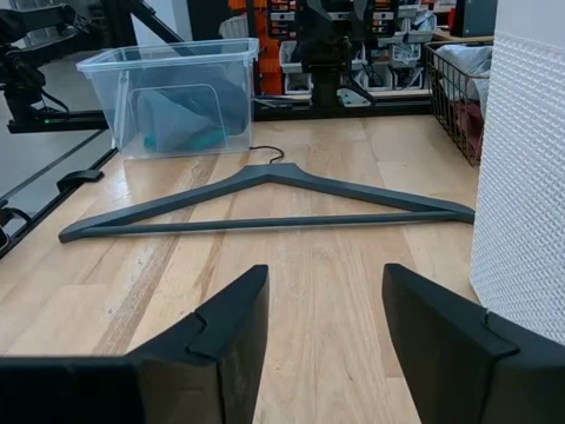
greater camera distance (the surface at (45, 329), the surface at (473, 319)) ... The surface at (45, 329).
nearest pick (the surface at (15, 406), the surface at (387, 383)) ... The surface at (15, 406).
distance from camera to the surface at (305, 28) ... 25.9 inches.
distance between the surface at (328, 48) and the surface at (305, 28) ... 2.1 inches.
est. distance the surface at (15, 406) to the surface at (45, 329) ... 12.6 inches.
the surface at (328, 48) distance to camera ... 26.7 inches.
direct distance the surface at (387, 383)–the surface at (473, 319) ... 7.2 inches.
